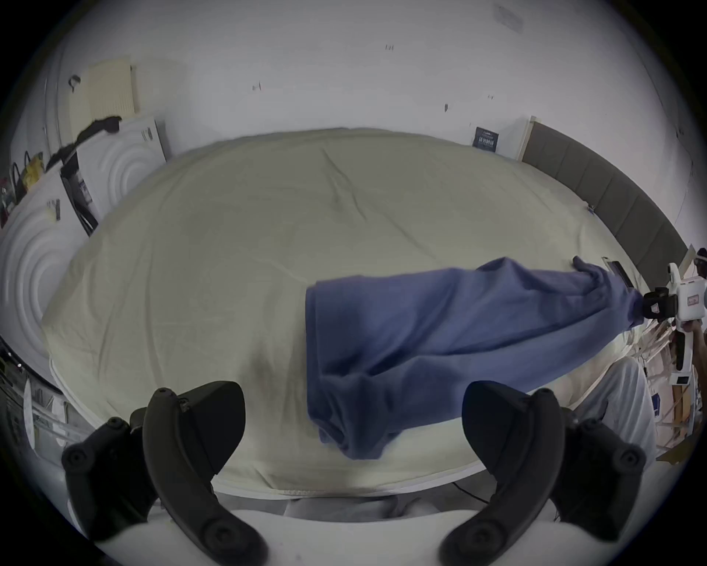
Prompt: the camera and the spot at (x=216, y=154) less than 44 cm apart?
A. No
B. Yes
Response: A

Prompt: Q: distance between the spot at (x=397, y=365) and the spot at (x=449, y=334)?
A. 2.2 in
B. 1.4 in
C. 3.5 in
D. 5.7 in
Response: A

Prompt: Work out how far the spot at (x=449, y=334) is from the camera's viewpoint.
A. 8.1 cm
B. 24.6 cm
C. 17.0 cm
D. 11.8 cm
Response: C

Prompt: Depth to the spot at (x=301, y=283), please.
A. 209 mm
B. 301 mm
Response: A

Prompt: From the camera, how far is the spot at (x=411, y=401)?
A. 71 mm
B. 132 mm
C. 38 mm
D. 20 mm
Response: B

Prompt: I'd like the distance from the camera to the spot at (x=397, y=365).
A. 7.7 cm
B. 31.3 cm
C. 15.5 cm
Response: C

